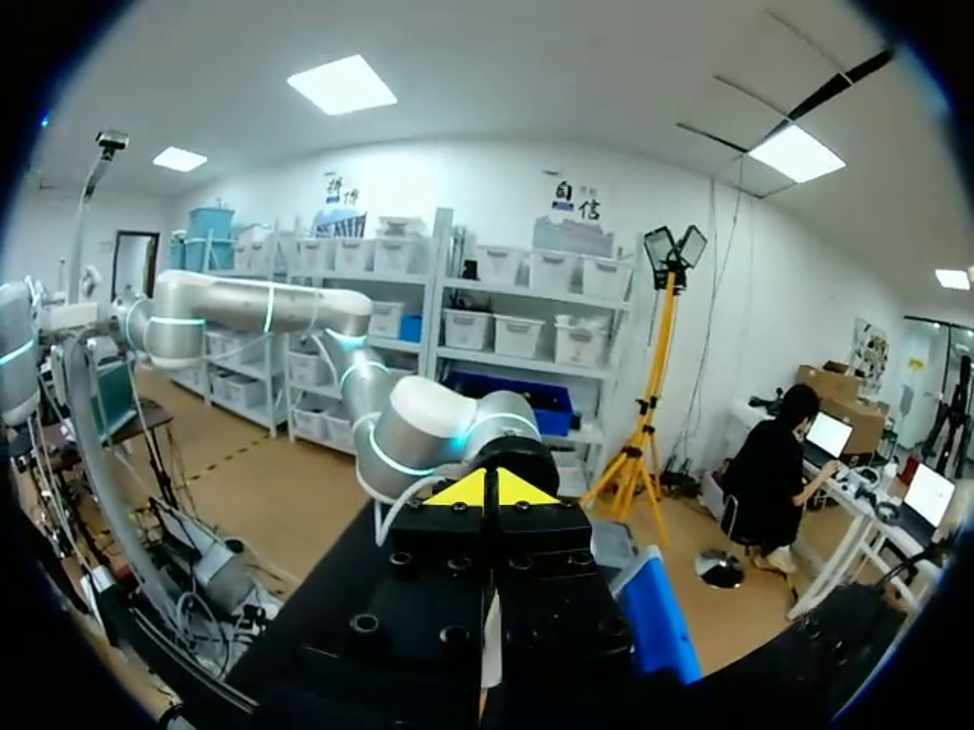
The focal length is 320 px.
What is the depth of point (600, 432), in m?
1.951
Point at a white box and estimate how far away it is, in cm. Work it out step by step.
Location: (515, 333)
Opposite edges: (495, 333), (537, 340)
Size in the image = √((537 − 495)² + (340 − 333)²) = 43 px
Actual size ≈ 24.8 cm
Distance = focal length × actual size / size in the image = 320 × 24.8 / 43 = 184.6 cm
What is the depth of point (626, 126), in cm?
169.0
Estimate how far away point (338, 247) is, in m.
1.944
